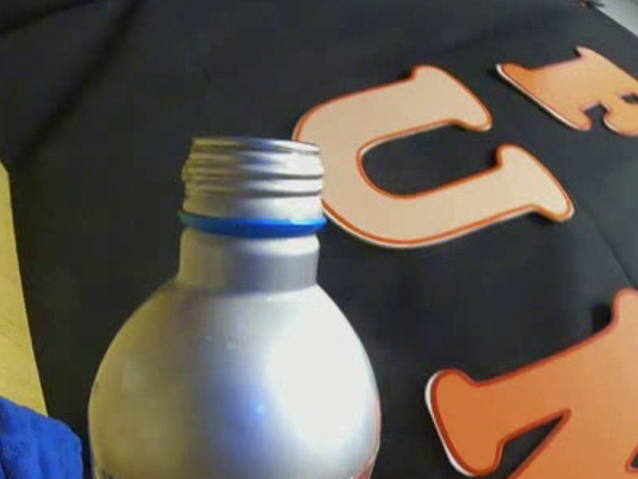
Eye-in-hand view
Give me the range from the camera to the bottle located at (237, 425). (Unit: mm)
80
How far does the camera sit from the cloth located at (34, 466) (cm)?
30.8
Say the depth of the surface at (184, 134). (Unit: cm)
61.3
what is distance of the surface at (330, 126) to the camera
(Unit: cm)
64.0
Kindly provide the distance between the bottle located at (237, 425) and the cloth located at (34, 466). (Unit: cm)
33.8
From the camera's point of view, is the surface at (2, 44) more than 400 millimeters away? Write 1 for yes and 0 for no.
1
